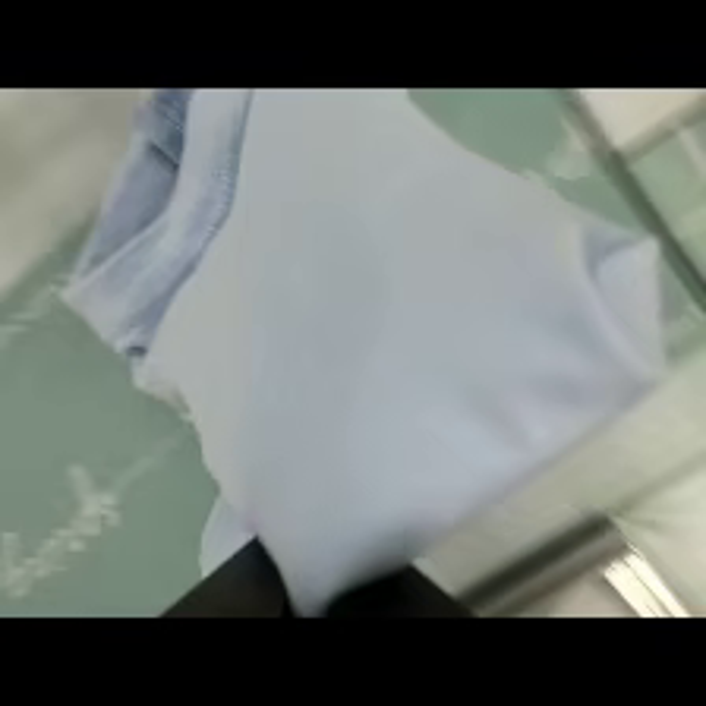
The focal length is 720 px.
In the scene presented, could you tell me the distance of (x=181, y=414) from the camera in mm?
411

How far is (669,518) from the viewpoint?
0.398m

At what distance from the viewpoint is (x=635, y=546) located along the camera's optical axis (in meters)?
0.404

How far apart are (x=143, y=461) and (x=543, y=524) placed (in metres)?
0.233

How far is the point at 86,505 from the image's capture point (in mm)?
436

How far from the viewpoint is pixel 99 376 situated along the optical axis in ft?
1.379

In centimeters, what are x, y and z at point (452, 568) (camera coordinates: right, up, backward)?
(8.5, -10.4, -42.4)

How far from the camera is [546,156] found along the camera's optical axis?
0.369 metres

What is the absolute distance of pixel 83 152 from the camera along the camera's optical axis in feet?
1.321

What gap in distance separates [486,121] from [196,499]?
0.260 metres

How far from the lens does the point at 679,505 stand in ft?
1.296

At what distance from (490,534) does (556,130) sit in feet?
0.725

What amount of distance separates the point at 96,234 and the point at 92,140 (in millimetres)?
51

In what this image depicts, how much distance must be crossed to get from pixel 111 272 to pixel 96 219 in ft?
0.103

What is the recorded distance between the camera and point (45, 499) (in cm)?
44.0

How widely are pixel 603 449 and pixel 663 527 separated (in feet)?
0.181

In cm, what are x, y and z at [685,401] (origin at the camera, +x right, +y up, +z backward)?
(20.0, -0.5, -38.3)

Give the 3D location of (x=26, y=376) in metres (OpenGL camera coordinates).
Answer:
(-0.166, 0.009, -0.430)
